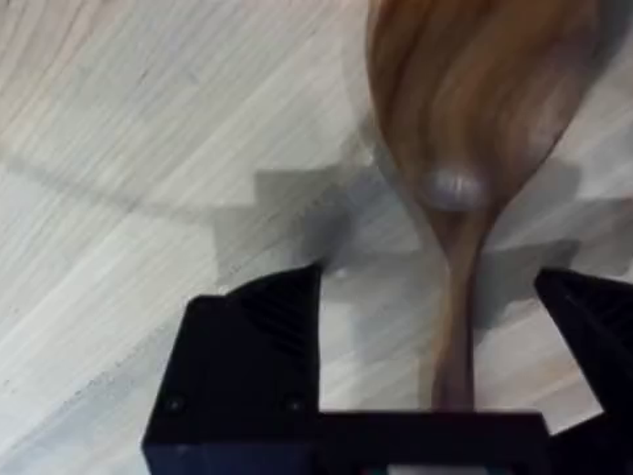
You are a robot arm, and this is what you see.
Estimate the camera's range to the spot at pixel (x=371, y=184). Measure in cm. 18.3
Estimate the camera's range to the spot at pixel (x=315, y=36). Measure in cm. 15.2
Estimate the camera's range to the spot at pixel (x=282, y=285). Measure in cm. 17.0
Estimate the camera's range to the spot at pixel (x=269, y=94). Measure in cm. 16.2
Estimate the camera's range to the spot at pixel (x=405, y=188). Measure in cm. 18.5
